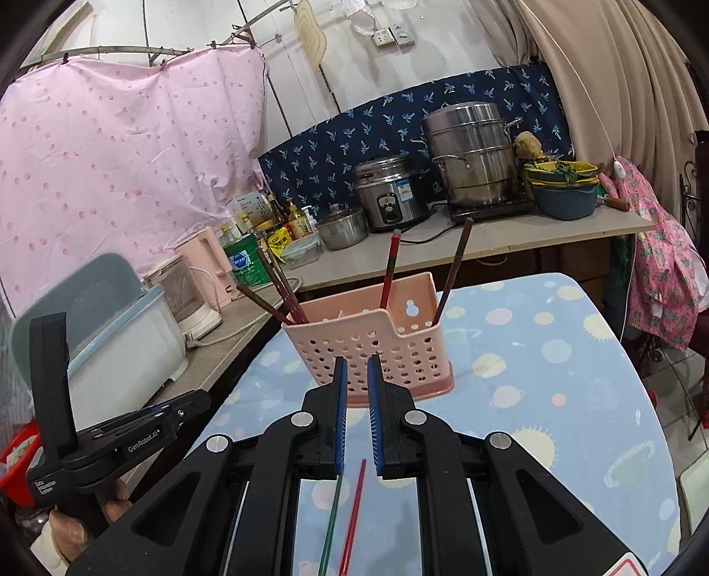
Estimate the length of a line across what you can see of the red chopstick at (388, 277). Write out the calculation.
Real size ≈ 8.2 cm
Edge pixels: (383, 308), (397, 229)
Apparent size = √((397 − 383)² + (308 − 229)²) = 80 px
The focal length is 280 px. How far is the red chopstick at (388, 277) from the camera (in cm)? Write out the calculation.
Distance from the camera = focal length × real size / apparent size = 280 × 8.2 / 80 = 28.7 cm
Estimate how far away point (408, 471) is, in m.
0.07
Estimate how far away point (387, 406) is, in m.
0.09
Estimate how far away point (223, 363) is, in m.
0.49
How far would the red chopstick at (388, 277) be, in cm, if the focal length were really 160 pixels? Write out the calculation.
Distance from the camera = focal length × real size / apparent size = 160 × 8.2 / 80 = 16.4 cm
